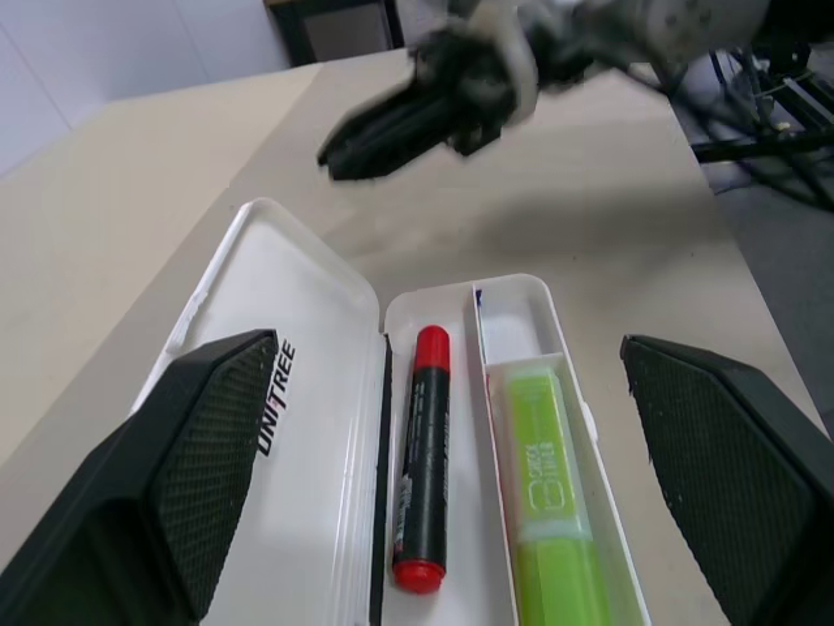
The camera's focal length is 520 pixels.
The breadth of the red marker located at <424, 485> is about two centimetres.
As for the light-green marker located at <560, 590> and the red marker located at <424, 485>, the farther away is the red marker.
